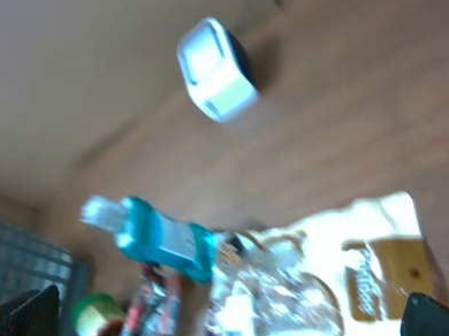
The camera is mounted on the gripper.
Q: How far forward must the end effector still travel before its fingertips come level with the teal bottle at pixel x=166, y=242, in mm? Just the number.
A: 276
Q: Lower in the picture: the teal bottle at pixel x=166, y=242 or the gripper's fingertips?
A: the gripper's fingertips
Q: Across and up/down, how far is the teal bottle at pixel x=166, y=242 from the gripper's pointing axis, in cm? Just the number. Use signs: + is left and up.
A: (6.8, -17.3)
